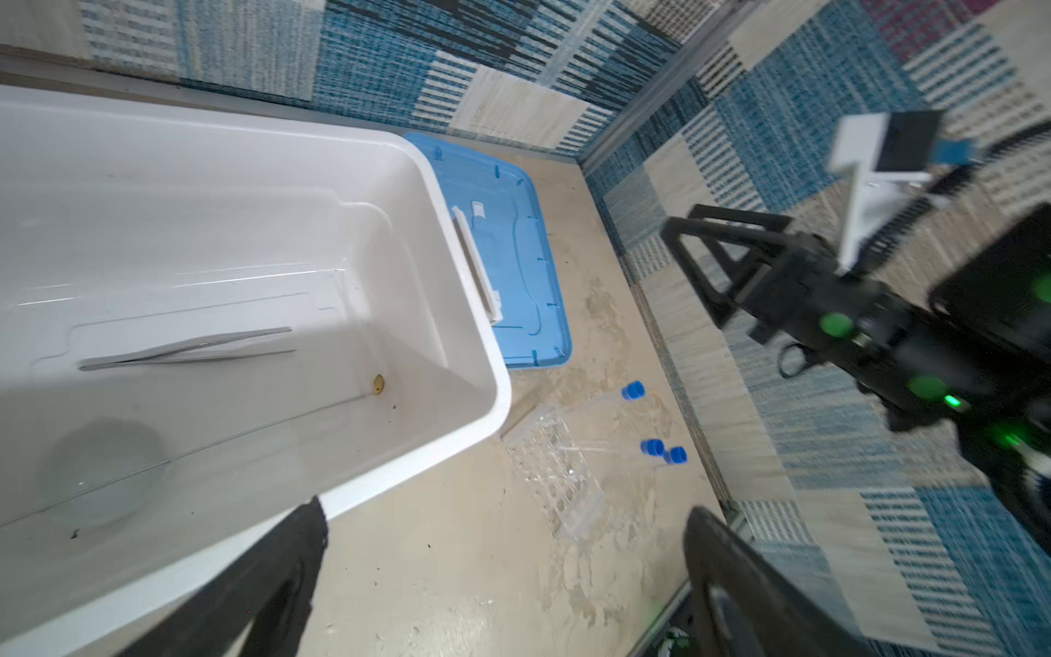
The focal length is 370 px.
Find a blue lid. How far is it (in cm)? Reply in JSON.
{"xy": [487, 185], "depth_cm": 59.5}
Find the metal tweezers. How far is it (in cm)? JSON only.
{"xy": [151, 357], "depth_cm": 30.0}
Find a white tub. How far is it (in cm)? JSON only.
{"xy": [184, 224], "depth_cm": 27.9}
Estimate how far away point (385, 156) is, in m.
0.298
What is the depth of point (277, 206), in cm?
30.0
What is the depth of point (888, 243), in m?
0.226
